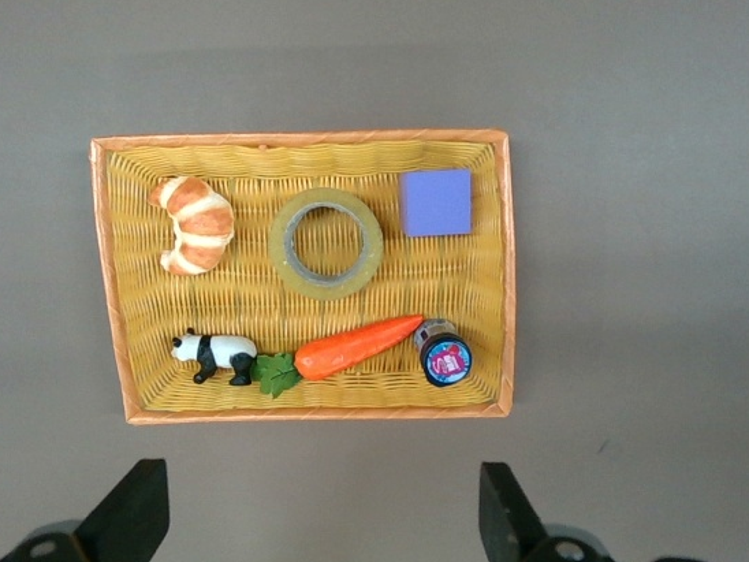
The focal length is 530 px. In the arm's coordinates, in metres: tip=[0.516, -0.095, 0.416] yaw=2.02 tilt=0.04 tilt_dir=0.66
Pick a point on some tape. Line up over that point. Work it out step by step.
Tape: pixel (327, 287)
Going straight down, the gripper lands at: (344, 300)
Offset right in the image: about -0.016 m
Offset up in the image: about 0.020 m
Image right, in the arm's axes = (cos(yaw), sin(yaw)) = (cos(2.02), sin(2.02)) = (-0.434, 0.901)
Image up, in the arm's axes = (-sin(yaw), cos(yaw)) = (-0.901, -0.434)
Move = offset right * image right + offset up * image up = -0.016 * (-0.434, 0.901) + 0.020 * (-0.901, -0.434) = (-0.011, -0.023) m
New position = tip + move = (0.516, -0.095) + (-0.011, -0.023) = (0.505, -0.118) m
Distance to move = sqrt((-0.011)^2 + (-0.023)^2) = 0.025 m
Lined up before moving (within 0.02 m)? 0.025 >= 0.02, so no
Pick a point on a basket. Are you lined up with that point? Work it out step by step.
Basket: pixel (457, 279)
Going straight down, the gripper lands at: (344, 300)
Offset right in the image: about 0.123 m
Offset up in the image: about 0.021 m
Image right, in the arm's axes = (cos(yaw), sin(yaw)) = (cos(2.02), sin(2.02)) = (-0.434, 0.901)
Image up, in the arm's axes = (-sin(yaw), cos(yaw)) = (-0.901, -0.434)
Move = offset right * image right + offset up * image up = 0.123 * (-0.434, 0.901) + 0.021 * (-0.901, -0.434) = (-0.072, 0.102) m
New position = tip + move = (0.516, -0.095) + (-0.072, 0.102) = (0.444, 0.007) m
Distance to move = sqrt((-0.072)^2 + 0.102^2) = 0.125 m
Lined up (within 0.02 m)? 0.125 >= 0.02, so no
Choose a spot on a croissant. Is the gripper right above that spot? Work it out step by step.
Croissant: pixel (202, 215)
Going straight down, the gripper lands at: (344, 300)
Offset right in the image: about -0.135 m
Offset up in the image: about 0.094 m
Image right, in the arm's axes = (cos(yaw), sin(yaw)) = (cos(2.02), sin(2.02)) = (-0.434, 0.901)
Image up, in the arm's axes = (-sin(yaw), cos(yaw)) = (-0.901, -0.434)
Move = offset right * image right + offset up * image up = -0.135 * (-0.434, 0.901) + 0.094 * (-0.901, -0.434) = (-0.026, -0.162) m
New position = tip + move = (0.516, -0.095) + (-0.026, -0.162) = (0.490, -0.257) m
Distance to move = sqrt((-0.026)^2 + (-0.162)^2) = 0.164 m
Lined up (within 0.02 m)? 0.164 >= 0.02, so no
